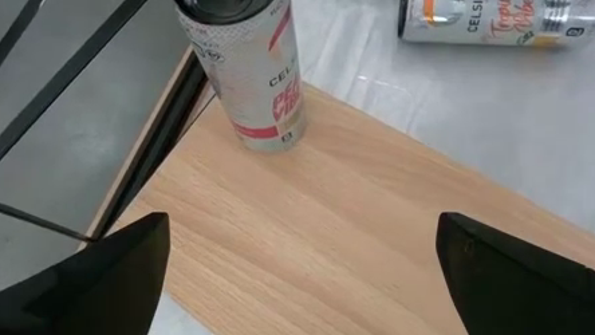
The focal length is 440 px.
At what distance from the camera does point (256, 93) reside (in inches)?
9.66

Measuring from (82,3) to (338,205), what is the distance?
5.237 feet

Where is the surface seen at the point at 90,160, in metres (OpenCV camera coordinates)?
(-0.649, -0.022, 1.304)

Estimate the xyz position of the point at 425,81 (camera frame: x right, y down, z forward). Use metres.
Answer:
(0.114, -0.078, 0.398)

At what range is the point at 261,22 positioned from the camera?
19.8 centimetres

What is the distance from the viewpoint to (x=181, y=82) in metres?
0.403

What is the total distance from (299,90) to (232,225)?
109mm

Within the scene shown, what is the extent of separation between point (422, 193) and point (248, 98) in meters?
0.146

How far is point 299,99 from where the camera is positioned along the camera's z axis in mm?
291

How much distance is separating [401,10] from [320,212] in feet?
0.663

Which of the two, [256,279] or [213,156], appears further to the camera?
[213,156]

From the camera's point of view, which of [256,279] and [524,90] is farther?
[524,90]

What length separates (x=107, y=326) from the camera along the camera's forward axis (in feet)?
0.236

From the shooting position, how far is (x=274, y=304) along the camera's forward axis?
0.292 meters

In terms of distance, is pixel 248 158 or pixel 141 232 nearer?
pixel 141 232

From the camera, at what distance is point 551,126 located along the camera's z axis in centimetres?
37.6

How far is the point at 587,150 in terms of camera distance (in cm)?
36.7

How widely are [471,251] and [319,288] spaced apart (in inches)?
8.33

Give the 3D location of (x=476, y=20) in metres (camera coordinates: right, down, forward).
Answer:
(0.146, -0.121, 0.365)

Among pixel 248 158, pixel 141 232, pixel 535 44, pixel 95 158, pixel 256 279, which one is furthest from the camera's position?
pixel 95 158

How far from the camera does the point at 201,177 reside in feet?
1.079

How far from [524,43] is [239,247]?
0.293 metres

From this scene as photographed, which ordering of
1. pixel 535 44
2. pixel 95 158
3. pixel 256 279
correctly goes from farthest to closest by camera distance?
pixel 95 158 → pixel 535 44 → pixel 256 279
